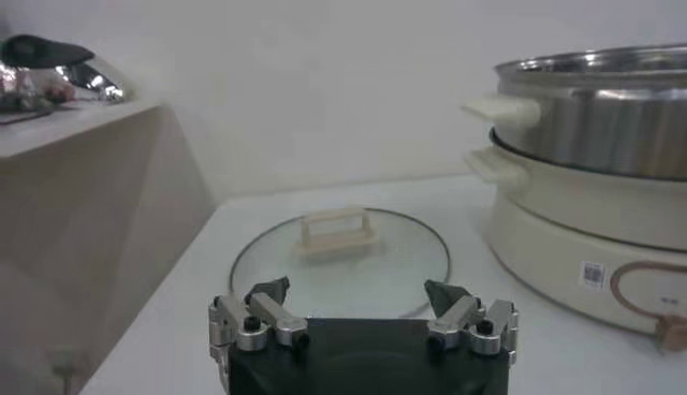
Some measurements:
the handle at pixel (511, 112) z-depth: 304 millimetres.
length estimate for the handle at pixel (511, 112): 71 millimetres.
